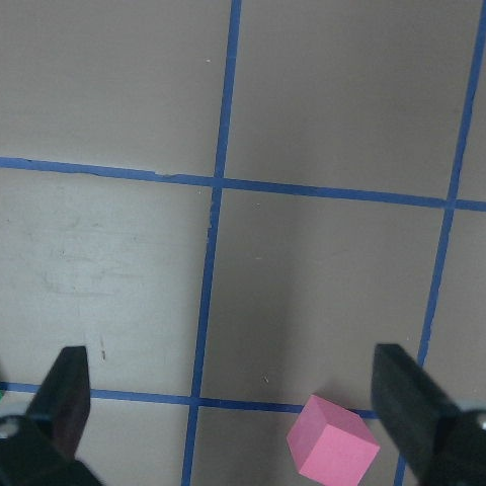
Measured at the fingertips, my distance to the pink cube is 367 mm.
